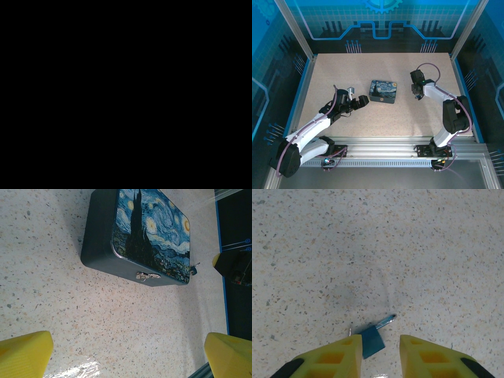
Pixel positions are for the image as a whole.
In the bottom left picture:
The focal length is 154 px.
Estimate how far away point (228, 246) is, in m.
0.693
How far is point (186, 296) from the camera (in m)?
0.413
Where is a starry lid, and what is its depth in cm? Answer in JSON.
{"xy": [154, 232], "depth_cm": 20.8}
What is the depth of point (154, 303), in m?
0.315
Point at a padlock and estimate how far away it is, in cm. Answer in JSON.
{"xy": [147, 276], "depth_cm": 22.5}
